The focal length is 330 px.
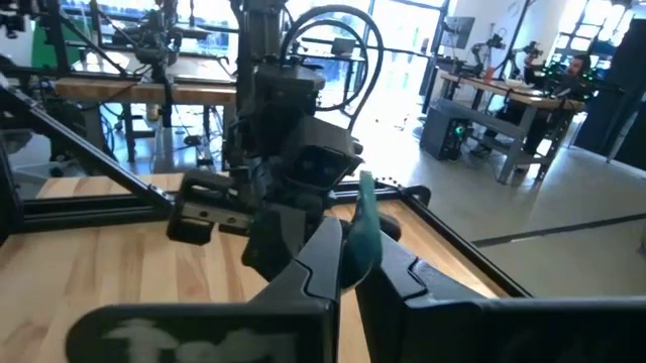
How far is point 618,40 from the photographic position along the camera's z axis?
3.682 meters

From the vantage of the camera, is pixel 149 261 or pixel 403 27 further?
pixel 403 27

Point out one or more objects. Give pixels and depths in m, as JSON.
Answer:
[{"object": "teal handle", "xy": [363, 242], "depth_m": 0.086}]

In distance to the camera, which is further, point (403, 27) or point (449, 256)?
point (403, 27)

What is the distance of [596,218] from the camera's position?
2.800 meters

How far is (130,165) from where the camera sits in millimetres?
2250

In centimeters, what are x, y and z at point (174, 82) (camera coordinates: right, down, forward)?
(-67.0, -44.7, 149.6)

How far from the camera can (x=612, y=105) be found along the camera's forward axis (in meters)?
3.971

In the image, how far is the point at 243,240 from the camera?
1.844 ft

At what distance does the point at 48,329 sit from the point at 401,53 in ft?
16.044

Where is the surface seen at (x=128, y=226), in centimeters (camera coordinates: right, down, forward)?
(-32.4, 7.8, 55.1)

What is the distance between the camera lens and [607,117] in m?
4.045

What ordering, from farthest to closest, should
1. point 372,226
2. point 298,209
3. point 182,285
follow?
point 182,285
point 298,209
point 372,226

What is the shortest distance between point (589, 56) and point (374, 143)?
2.166 m

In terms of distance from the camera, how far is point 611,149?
4088 mm

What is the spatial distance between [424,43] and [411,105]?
842 millimetres

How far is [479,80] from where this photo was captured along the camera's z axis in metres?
3.409

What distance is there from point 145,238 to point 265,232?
38.8 centimetres
